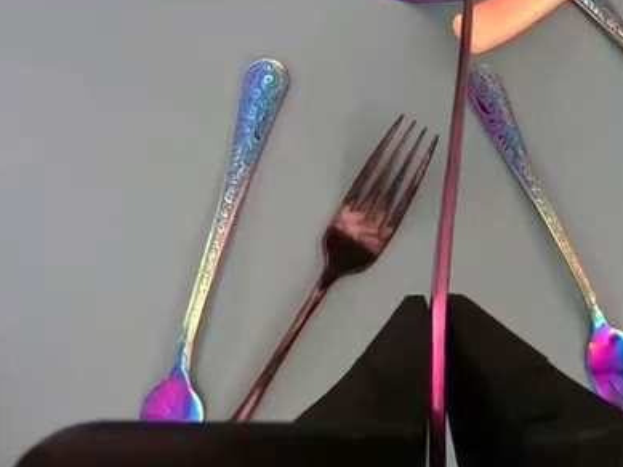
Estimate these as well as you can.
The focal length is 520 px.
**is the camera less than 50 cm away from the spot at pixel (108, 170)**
Yes

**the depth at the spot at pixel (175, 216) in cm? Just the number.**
22.8

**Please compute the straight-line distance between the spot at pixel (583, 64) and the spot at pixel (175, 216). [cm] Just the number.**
19.3

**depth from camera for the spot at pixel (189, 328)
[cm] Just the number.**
21.7

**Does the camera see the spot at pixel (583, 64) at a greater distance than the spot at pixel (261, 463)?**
Yes

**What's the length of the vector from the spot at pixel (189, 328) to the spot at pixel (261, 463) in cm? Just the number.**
18.8

